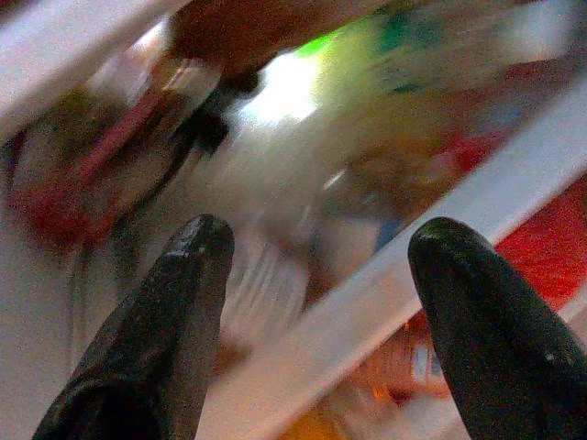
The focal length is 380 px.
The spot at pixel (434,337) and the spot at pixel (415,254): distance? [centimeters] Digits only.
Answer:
2.1
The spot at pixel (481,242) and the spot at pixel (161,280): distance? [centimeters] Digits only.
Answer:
6.7
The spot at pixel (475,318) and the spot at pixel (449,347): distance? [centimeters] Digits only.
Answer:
1.6
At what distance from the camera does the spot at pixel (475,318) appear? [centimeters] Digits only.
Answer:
6.9
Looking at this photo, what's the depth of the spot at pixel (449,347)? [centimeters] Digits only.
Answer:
8.2
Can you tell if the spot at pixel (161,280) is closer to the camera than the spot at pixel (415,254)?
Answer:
Yep
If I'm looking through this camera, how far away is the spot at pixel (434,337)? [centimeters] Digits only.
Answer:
9.0
